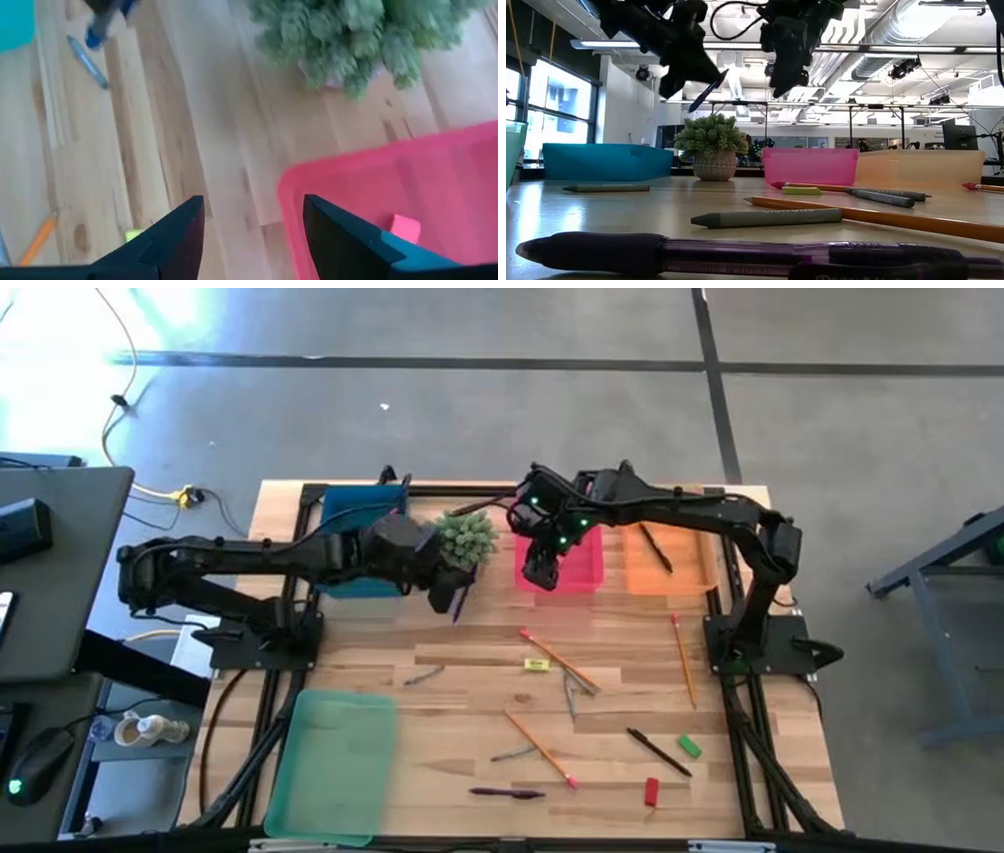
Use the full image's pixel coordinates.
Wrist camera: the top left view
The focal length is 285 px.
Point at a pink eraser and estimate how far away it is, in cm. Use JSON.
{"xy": [402, 228], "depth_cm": 24.7}
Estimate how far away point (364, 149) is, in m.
0.268
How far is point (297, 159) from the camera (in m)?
0.279
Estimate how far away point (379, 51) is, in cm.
17.7
